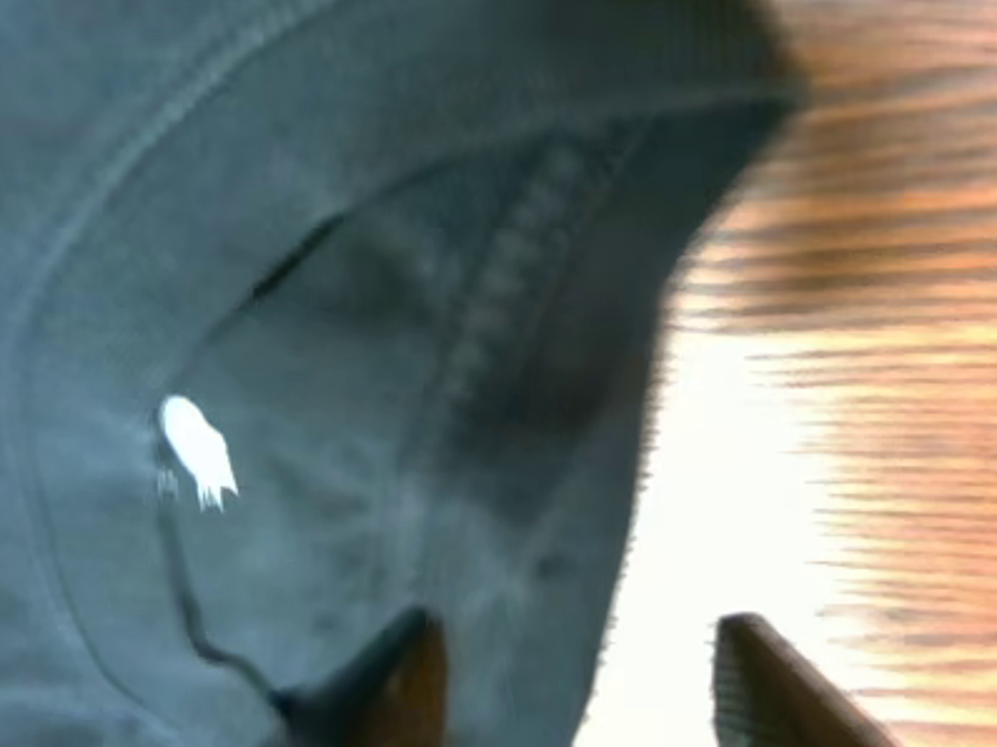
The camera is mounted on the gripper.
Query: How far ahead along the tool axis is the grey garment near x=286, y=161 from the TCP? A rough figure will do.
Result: about 5 cm
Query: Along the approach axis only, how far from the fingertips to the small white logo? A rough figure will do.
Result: about 5 cm
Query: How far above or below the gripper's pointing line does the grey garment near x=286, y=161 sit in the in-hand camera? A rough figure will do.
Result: 5 cm up
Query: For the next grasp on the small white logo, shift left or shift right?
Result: left
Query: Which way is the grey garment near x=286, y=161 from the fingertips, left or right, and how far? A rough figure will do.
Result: 4 cm to the left
